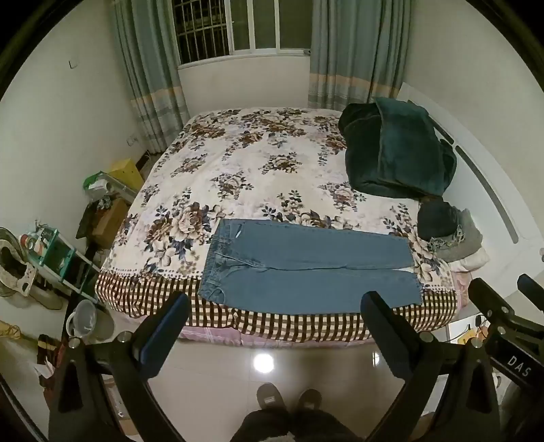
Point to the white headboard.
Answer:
(490, 190)

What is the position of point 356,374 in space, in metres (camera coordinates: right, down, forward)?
(0.437, 0.770, 0.854)

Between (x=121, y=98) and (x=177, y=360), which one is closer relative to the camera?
(x=177, y=360)

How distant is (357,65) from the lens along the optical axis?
126.4cm

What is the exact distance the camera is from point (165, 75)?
51.19 inches

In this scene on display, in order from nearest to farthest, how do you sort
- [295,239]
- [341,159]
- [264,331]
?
1. [264,331]
2. [295,239]
3. [341,159]

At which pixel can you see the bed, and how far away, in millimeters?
(238, 163), 1106 millimeters

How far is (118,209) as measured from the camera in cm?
128.6

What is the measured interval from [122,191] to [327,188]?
1.560 metres

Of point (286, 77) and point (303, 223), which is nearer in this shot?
point (303, 223)

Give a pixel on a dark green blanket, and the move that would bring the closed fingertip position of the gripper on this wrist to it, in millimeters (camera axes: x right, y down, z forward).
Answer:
(394,153), offset (603, -427, 734)

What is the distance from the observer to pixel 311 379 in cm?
86.8

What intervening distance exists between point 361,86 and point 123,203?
229.5 cm

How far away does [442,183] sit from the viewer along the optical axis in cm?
82.6

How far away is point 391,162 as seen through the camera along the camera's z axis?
868 mm

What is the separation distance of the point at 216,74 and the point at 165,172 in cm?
114.7

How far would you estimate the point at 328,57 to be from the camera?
1.255 meters

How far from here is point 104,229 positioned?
114.2 cm

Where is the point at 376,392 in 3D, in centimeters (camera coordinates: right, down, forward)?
(55.2, 88.1, 76.8)

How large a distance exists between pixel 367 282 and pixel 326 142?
0.911 meters
